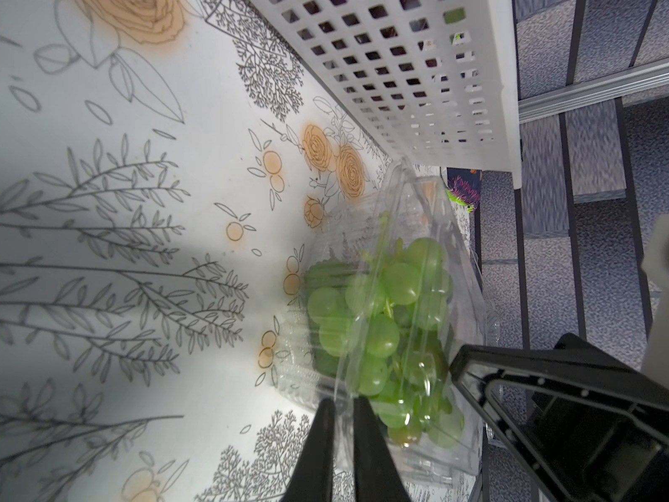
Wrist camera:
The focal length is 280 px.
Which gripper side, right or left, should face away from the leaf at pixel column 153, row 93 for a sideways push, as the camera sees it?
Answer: right
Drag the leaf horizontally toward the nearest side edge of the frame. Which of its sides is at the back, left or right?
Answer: right
